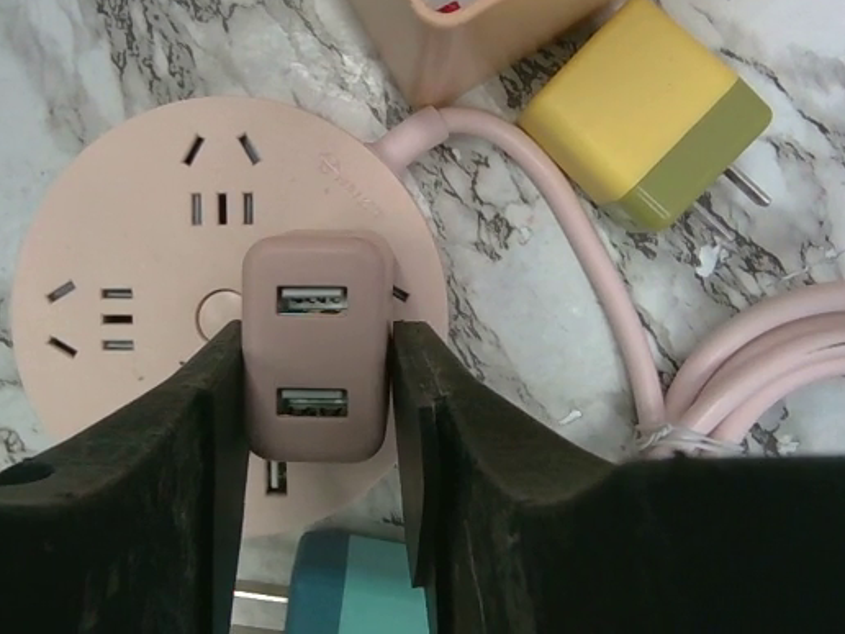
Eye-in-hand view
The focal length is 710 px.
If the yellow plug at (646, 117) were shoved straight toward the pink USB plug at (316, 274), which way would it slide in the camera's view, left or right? Left
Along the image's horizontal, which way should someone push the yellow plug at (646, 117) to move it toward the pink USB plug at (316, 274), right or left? Left
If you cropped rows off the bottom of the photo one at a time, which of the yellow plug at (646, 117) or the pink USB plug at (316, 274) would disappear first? The pink USB plug
